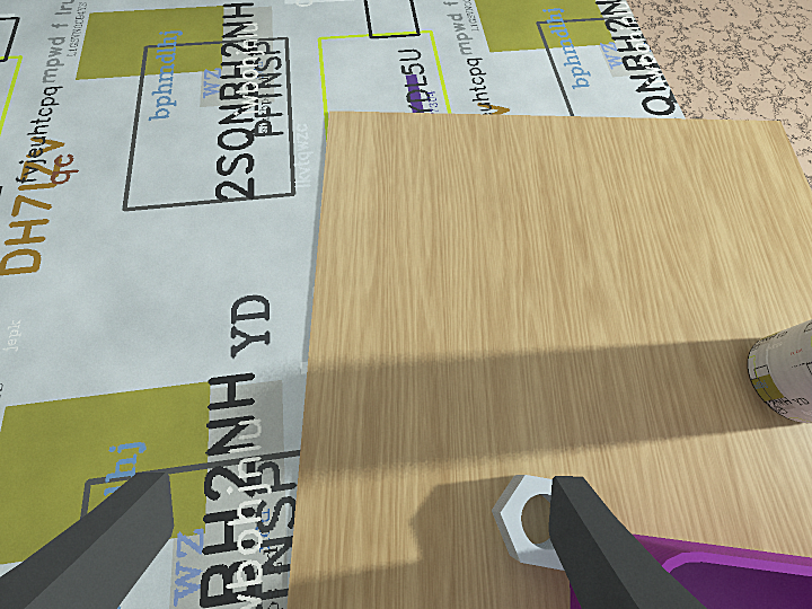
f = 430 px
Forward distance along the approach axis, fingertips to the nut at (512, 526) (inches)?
3.5 in.
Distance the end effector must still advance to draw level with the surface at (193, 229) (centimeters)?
19.7 cm.
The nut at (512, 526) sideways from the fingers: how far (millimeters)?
Right: 62 mm.
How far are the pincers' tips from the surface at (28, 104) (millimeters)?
404 mm.
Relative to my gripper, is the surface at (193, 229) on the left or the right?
Left.
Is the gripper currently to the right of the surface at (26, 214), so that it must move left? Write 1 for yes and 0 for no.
1
